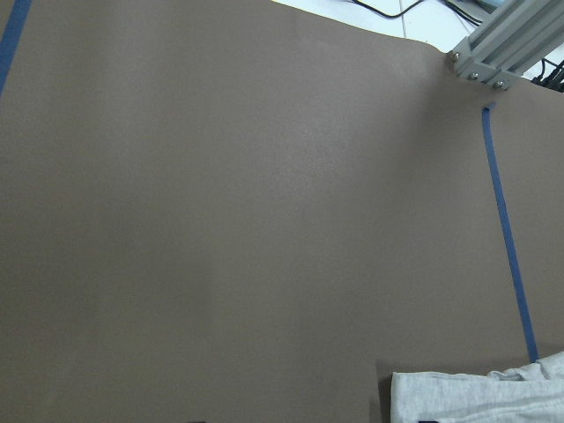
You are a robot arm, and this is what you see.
> Is point (489, 235) at a shallower depth than point (91, 139)? (Y/N)
N
> What's the z-distance of point (443, 321) from the camera?
301 mm
> Depth estimate for point (359, 315), please.
280 mm
> Out of point (508, 75) and point (270, 123), which one is the farther away?
point (508, 75)
> How far is point (432, 352) from where the picture was taken?
289 mm
